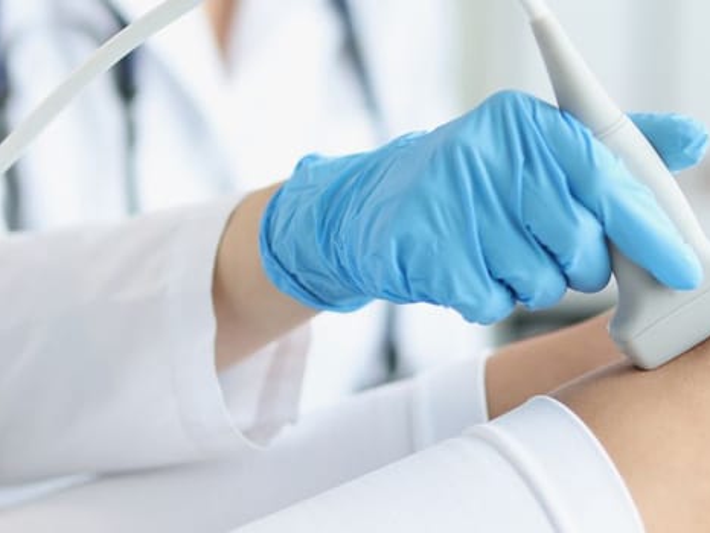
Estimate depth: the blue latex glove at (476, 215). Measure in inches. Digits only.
33.7
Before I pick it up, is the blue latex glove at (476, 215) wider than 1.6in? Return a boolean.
True
